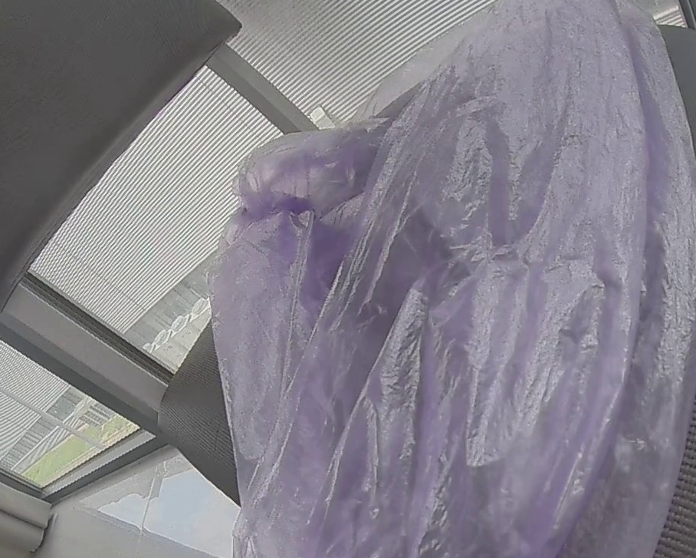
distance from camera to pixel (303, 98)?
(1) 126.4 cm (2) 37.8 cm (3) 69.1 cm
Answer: 3
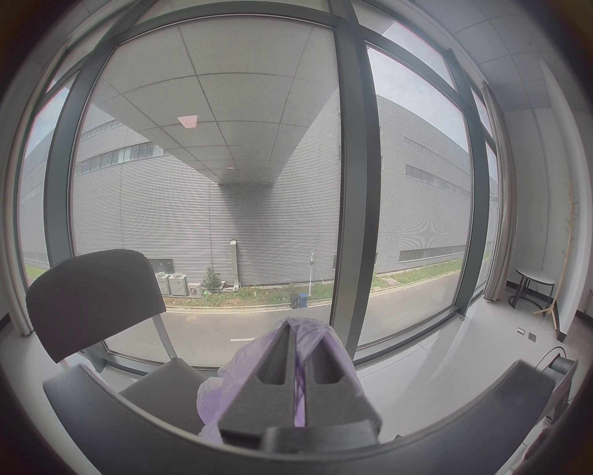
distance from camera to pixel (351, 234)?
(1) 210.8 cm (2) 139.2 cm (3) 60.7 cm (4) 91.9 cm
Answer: 3
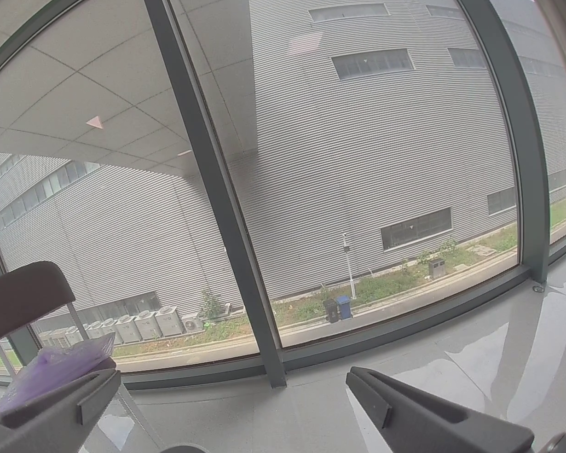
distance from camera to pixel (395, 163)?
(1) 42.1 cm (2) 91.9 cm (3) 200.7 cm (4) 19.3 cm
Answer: 2
